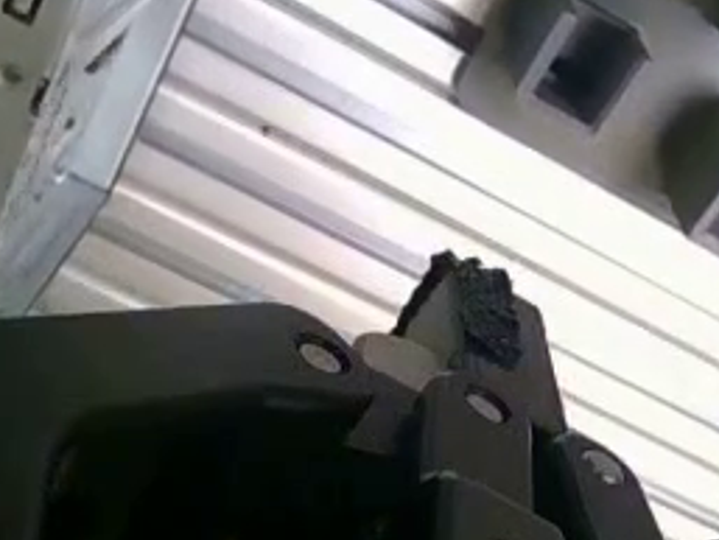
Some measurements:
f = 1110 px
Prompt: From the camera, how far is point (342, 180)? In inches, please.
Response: 14.9 in

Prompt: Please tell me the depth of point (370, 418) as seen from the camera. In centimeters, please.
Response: 11.0 cm

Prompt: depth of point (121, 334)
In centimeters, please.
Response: 9.6 cm

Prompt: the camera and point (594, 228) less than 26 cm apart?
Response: Nope

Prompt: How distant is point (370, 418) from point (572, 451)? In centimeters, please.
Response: 2.3 cm

